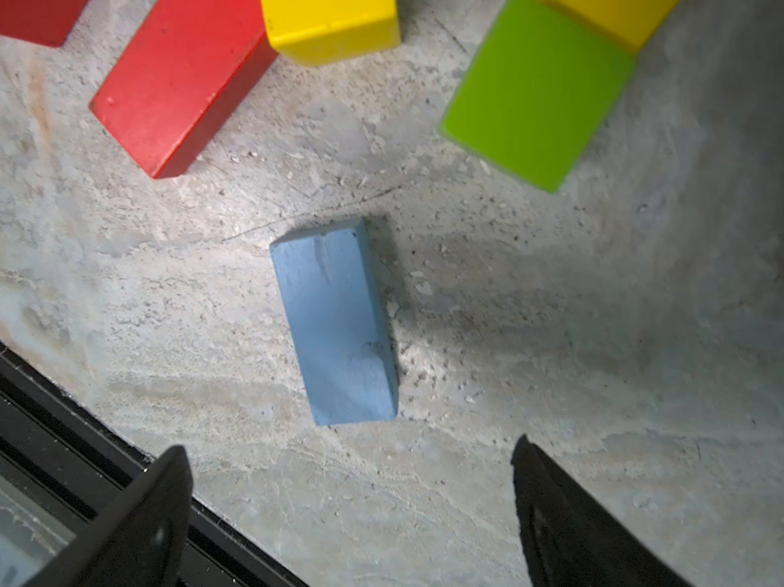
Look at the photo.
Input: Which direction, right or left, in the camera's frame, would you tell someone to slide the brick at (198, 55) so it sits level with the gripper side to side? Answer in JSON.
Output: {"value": "right"}
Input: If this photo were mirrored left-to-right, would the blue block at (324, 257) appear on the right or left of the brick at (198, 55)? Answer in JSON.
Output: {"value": "left"}
